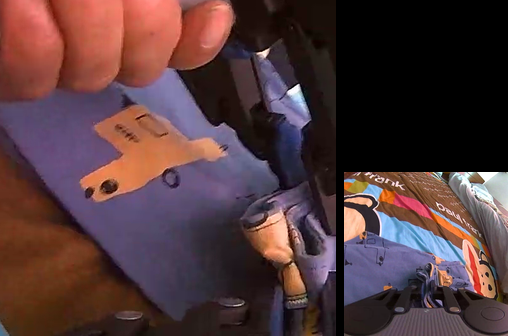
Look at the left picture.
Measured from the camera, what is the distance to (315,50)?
14.2 cm

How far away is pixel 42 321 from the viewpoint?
159 mm

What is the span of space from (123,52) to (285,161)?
11.2 cm

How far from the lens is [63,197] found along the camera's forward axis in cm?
19.1

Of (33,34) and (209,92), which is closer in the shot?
(33,34)

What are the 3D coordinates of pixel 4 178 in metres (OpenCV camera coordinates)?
(-0.069, 0.004, 0.189)

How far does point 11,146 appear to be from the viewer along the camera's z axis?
0.200 m

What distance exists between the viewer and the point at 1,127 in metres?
0.202

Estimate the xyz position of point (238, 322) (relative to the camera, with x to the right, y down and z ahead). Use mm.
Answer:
(14, 33, 97)

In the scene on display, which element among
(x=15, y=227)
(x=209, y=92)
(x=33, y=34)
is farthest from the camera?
(x=209, y=92)

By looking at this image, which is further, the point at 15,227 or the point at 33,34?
the point at 15,227

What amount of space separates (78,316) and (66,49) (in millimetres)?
99

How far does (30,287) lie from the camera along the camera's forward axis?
165 mm

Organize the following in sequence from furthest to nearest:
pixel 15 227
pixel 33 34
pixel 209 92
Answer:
pixel 209 92, pixel 15 227, pixel 33 34

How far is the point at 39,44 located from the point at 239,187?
143 millimetres

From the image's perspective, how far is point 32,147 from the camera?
0.655 feet

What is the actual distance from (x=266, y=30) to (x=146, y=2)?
0.168ft

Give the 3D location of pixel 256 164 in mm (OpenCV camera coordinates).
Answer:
(45, -2, 241)

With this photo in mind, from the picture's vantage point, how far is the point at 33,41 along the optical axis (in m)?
0.100

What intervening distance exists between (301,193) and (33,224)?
107 mm

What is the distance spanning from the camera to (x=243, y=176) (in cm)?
23.1
